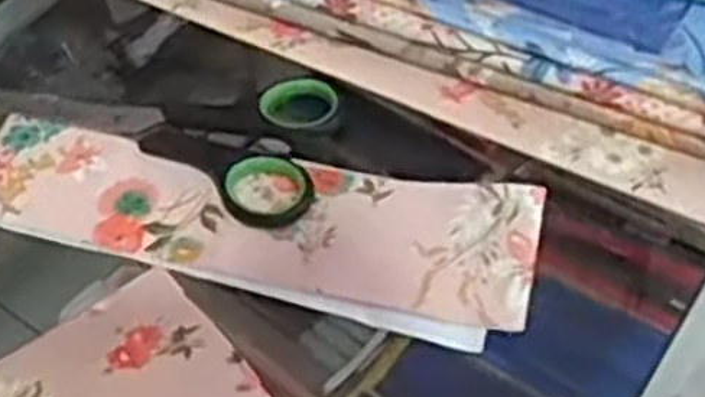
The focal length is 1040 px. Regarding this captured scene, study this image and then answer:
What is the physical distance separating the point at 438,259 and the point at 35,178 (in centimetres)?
16.1

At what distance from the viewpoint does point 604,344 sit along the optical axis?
583 mm

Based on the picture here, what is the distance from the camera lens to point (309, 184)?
39.7cm

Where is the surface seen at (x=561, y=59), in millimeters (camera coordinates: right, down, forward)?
(79, -53, 398)

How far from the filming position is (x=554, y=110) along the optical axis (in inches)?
16.03

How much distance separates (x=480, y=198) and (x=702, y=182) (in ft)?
0.260

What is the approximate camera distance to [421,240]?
38.3cm

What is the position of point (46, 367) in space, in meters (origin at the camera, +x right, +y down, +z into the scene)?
(-0.086, 0.047, 0.292)

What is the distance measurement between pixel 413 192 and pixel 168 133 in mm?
104

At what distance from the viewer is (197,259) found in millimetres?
384

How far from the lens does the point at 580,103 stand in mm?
400

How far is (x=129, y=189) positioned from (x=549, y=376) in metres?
0.272

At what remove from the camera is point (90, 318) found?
31.7 centimetres

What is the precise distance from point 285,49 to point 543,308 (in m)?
0.239

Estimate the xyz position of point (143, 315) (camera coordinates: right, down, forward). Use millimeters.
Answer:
(-63, 35, 313)

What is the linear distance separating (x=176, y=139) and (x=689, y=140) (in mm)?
196

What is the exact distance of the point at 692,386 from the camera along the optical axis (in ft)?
1.148

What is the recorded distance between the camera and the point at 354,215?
1.284ft
